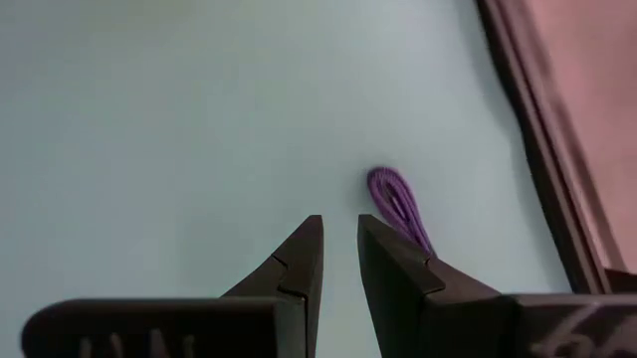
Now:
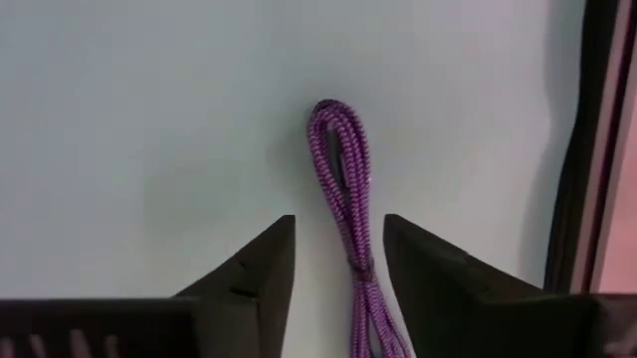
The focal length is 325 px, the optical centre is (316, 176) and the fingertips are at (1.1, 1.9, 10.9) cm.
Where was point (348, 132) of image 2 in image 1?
[398, 185]
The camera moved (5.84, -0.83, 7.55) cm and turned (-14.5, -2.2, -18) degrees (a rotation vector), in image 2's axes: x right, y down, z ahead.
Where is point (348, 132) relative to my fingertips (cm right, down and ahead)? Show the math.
In image 1: (398, 185)
Lens distortion: small
With the camera's turn undone = (398, 185) rotated by (14.5, 2.2, 18) degrees = (419, 131)
Parallax in x = 419 - 348 = 71 px
Pixels from centre = 419 - 316 = 103 px
Depth = (focal length * move right - pixels from centre * move ahead) / parallax = (325 * 5.84 - 103 * 7.55) / 71 = (1898 - 777.65) / 71 = 1120.35 / 71 = 15.8 cm
Right of the camera = (x - centre x) * depth / focal length = (348 - 316) * 15.8 / 325 = 1.6 cm
Down from the camera = (y - centre y) * depth / focal length = (132 - 176) * 15.8 / 325 = -2.1 cm
Offset = (right, down, depth) - fingertips = (1.6, -2.1, 15.8) - (1.1, 1.9, 10.9) = (0.5, -4.0, 4.9) cm
Would the fingertips close on that exact spot? no
